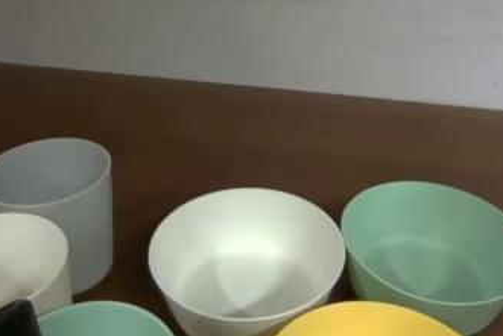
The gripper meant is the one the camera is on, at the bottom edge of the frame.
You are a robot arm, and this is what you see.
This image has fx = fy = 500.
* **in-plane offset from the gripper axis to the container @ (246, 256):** left by 2.7 cm and down by 15.1 cm
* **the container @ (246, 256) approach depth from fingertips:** 21.3 cm
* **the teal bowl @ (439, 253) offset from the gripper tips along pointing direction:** 22.5 cm
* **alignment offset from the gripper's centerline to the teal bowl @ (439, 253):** right by 11.5 cm and down by 15.7 cm
